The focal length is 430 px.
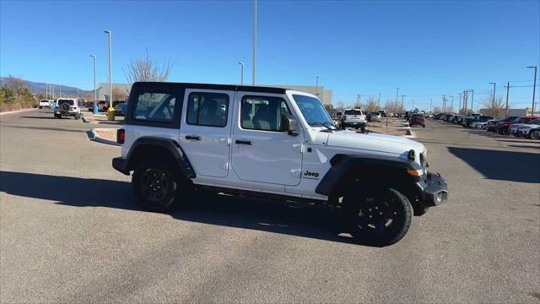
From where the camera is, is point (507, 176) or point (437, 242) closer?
point (437, 242)

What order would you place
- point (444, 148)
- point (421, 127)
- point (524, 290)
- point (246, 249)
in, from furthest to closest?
point (421, 127) > point (444, 148) > point (246, 249) > point (524, 290)

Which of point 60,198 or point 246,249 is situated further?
point 60,198

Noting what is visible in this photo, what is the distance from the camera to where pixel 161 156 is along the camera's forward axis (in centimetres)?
673

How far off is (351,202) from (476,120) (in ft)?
186

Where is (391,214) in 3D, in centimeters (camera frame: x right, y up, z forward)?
(155, -80, 544)

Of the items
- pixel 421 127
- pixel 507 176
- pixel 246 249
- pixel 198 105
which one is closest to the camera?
pixel 246 249

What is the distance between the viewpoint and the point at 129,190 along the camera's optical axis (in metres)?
8.48

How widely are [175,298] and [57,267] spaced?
156cm

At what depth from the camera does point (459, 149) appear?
832 inches

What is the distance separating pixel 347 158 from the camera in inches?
215

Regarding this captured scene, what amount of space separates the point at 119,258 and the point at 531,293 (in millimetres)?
4278

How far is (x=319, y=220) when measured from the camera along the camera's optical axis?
259 inches

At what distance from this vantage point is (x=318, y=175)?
5691 mm

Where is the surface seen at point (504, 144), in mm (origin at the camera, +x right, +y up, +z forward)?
(14161, 434, 25844)

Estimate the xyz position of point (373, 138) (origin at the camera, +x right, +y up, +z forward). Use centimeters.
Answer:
(135, 18, 560)

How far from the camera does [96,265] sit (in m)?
4.60

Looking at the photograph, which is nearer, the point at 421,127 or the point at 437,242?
the point at 437,242

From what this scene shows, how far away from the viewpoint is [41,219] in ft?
20.6

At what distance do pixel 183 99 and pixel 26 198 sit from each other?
356 centimetres

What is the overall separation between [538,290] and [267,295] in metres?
2.67

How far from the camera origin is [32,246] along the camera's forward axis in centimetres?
517

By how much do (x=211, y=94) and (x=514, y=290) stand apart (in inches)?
177
